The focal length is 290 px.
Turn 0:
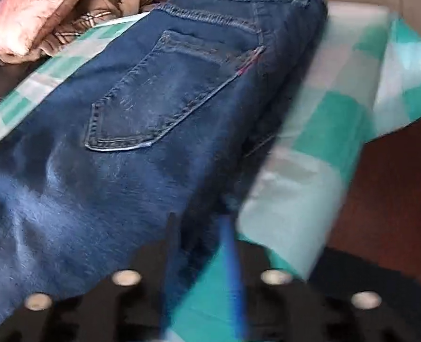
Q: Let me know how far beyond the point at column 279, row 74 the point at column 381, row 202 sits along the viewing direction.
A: 59.1 centimetres.
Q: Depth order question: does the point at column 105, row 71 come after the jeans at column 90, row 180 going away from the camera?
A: Yes.
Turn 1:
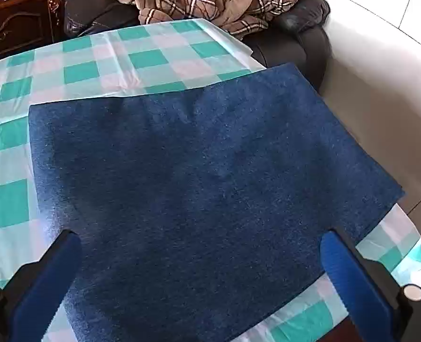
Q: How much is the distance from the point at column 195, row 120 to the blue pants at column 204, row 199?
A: 9.7 centimetres.
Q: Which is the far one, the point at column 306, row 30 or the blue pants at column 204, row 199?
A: The point at column 306, row 30.
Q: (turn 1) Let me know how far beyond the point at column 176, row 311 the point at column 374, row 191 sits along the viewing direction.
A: 8.1 centimetres.
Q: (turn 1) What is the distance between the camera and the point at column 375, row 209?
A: 24.9 centimetres.
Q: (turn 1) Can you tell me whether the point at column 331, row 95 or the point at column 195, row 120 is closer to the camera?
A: The point at column 195, row 120.
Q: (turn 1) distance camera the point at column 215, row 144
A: 29.1 centimetres.
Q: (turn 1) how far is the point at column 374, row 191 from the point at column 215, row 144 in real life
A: 17.1 centimetres.
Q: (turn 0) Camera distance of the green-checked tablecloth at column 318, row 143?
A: 15.5 centimetres.
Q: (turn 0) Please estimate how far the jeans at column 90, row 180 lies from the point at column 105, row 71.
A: 14.2 centimetres.
